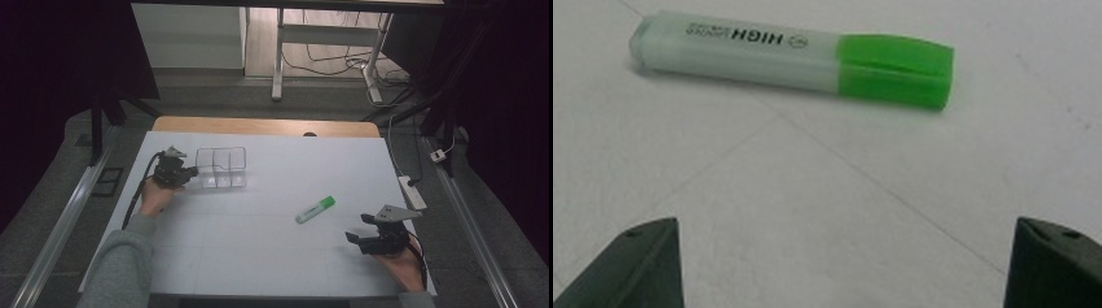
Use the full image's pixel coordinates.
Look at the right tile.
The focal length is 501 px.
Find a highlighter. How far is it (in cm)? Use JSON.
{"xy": [791, 56], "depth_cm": 18.1}
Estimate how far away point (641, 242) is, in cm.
8.7
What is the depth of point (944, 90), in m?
0.175
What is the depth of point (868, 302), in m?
0.141
